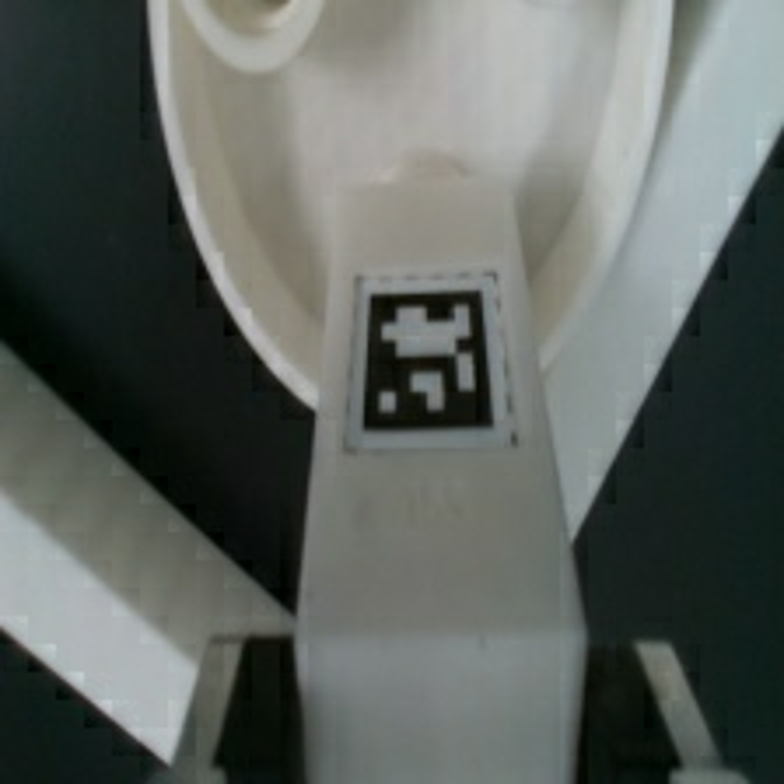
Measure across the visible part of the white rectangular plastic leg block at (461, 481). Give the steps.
True size: about 3.3 cm
Edges: (313, 481), (554, 481)
Apparent size = 554 - 313 = 241 px
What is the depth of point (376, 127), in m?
0.137
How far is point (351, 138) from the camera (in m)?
0.138
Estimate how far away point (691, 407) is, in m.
0.164
